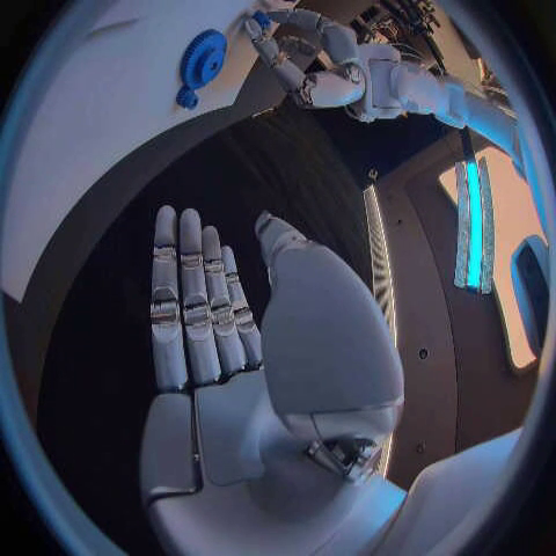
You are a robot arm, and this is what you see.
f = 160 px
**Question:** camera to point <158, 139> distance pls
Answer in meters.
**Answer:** Around 0.133 meters.

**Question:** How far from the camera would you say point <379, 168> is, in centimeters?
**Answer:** Around 217.5 centimeters.

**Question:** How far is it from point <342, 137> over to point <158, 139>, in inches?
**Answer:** Around 114.4 inches.

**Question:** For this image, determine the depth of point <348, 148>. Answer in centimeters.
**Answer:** Around 215.9 centimeters.

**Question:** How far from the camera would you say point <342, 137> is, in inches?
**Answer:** Around 81.2 inches.

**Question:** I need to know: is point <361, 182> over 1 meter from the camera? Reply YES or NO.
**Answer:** YES.

